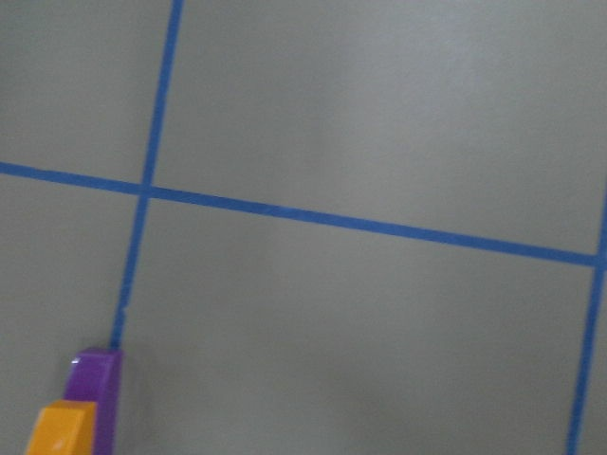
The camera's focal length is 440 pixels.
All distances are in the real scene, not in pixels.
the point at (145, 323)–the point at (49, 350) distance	8.7 centimetres.
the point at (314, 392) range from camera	37.4 centimetres.
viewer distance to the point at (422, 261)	37.7 centimetres.
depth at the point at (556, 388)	36.9 centimetres.
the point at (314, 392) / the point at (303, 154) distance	20.5 centimetres.
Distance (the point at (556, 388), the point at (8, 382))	47.0 centimetres.
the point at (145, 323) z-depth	38.0 centimetres.
